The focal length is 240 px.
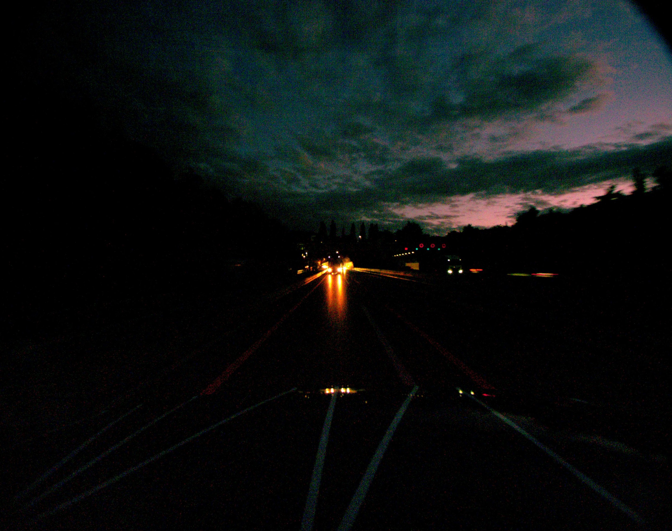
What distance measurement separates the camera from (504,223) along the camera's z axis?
220 feet

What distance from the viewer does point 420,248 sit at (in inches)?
2998

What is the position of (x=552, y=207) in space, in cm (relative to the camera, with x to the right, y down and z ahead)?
(4692, -1326, 5143)

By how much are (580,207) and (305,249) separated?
219 ft

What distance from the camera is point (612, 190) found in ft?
139

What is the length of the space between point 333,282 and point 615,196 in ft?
172

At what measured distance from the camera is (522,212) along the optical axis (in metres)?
58.4

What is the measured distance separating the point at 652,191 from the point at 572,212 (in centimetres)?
1919

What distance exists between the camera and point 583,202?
48.5m

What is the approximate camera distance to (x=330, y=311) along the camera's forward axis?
8.74m

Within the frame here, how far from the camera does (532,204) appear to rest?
186 feet

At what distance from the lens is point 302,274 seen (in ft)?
143

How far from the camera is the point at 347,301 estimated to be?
432 inches

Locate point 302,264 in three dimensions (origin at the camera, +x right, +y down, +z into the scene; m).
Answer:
(-7.82, -0.83, 53.14)

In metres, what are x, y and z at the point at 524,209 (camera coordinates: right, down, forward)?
(45.53, -14.14, 57.26)
